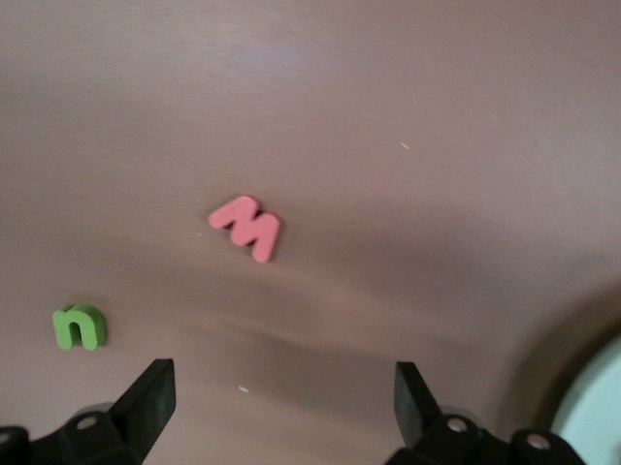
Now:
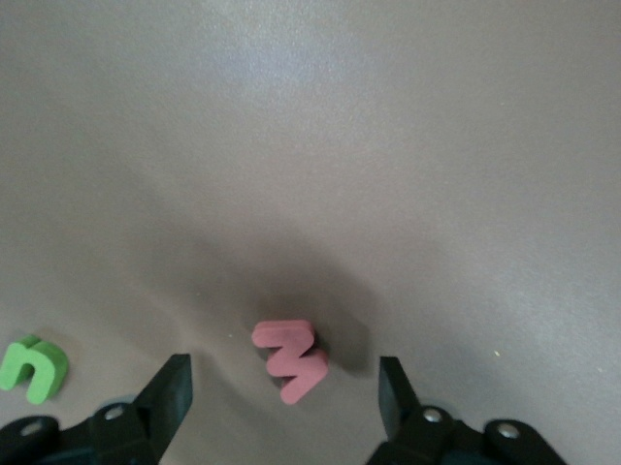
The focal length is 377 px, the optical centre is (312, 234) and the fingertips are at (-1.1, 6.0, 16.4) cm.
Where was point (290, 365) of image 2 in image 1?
[248, 231]
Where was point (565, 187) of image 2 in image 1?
out of view
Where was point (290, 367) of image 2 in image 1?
[249, 233]
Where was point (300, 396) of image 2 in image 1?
[269, 252]
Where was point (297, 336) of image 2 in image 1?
[242, 207]
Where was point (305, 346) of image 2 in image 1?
[251, 211]
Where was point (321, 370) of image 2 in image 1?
[274, 223]
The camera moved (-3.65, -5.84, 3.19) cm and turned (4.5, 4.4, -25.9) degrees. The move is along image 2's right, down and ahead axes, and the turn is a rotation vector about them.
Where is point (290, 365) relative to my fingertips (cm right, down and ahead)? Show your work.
In image 1: (248, 231)
Lens distortion: small
With the camera's turn undone = (248, 231) rotated by (-4.5, -4.4, 25.9) degrees = (220, 225)
Disparity in y = 225 - 365 = -140 px
Pixels from centre = 225 - 234 = -9 px
Depth = (focal length * move down - pixels from centre * move ahead) / disparity = (377 * (-5.84) - (-9) * 3.19) / (-140) = (-2201.68 - (-28.71)) / (-140) = -2172.97 / (-140) = 15.5 cm
Right of the camera = (x - centre x) * depth / focal length = (290 - 312) * 15.5 / 377 = -0.9 cm
Down from the camera = (y - centre y) * depth / focal length = (365 - 234) * 15.5 / 377 = 5.4 cm
Offset = (right, down, depth) - fingertips = (-0.9, 5.4, 15.5) - (-1.1, 6.0, 16.4) = (0.2, -0.6, -0.9) cm
Is that point where the fingertips would close? yes
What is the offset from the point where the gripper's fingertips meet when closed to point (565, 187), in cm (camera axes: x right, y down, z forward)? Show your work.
In image 1: out of view, so can't triangulate
Estimated depth: about 14.8 cm
Right of the camera = (x - centre x) * depth / focal length = (565 - 312) * 14.8 / 377 = 9.9 cm
Down from the camera = (y - centre y) * depth / focal length = (187 - 234) * 14.8 / 377 = -1.8 cm
Offset = (right, down, depth) - fingertips = (9.9, -1.8, 14.8) - (-1.1, 6.0, 16.4) = (11.0, -7.8, -1.6) cm
Is that point where the fingertips would close? no
